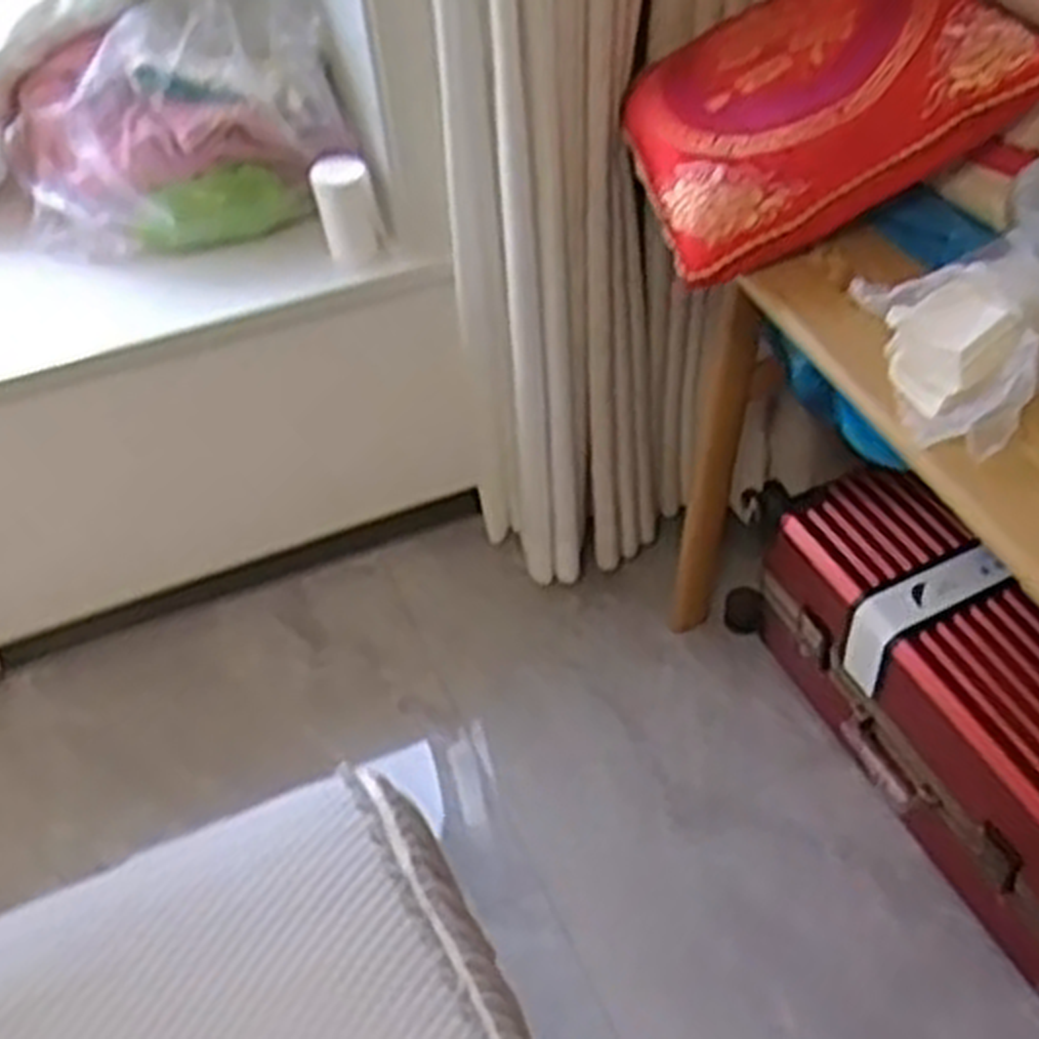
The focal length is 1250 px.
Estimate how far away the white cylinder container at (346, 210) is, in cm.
157.9
